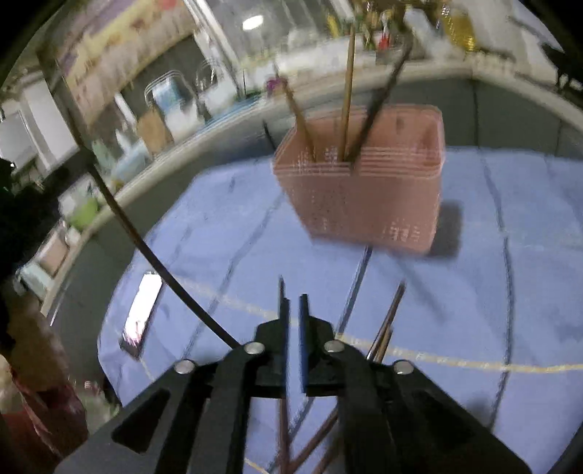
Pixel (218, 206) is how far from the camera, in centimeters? The camera is 43.0 cm from pixel (218, 206).
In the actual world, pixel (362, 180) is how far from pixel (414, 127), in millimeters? Roughly 98 mm.
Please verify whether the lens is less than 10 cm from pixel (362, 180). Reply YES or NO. NO
